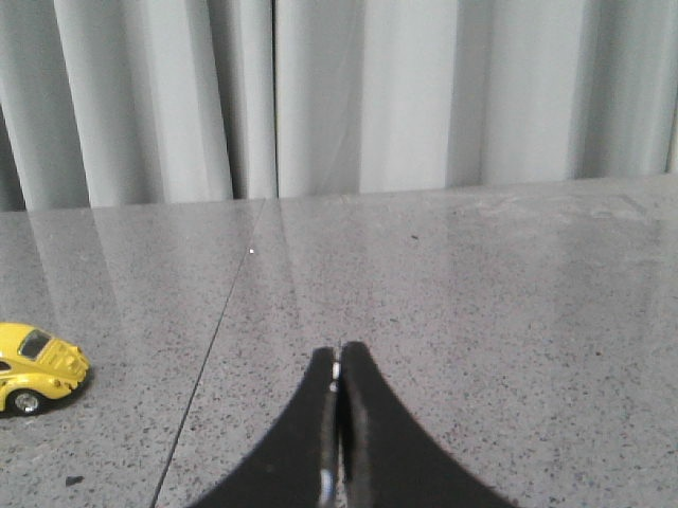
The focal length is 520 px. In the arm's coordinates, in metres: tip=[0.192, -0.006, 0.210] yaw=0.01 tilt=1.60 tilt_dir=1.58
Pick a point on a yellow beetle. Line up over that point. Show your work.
Yellow beetle: at (43, 367)
Going straight down, the gripper lands: below the picture
Error right in the picture: about -0.171 m
Error up in the picture: about 0.146 m
Picture right, in the arm's axes = (cos(yaw), sin(yaw)) = (cos(0.01), sin(0.01)) = (1.000, 0.010)
Picture up, in the arm's axes = (-sin(yaw), cos(yaw)) = (-0.010, 1.000)
Move = error right * picture right + error up * picture up = -0.171 * (1.000, 0.010) + 0.146 * (-0.010, 1.000) = (-0.172, 0.144) m
Target = tip + move = (0.192, -0.006) + (-0.172, 0.144) = (0.020, 0.138) m
Length of the move = sqrt((-0.172)^2 + 0.144^2) = 0.224 m
Lined up before the move (within 0.02 m)? 0.224 >= 0.02, so no
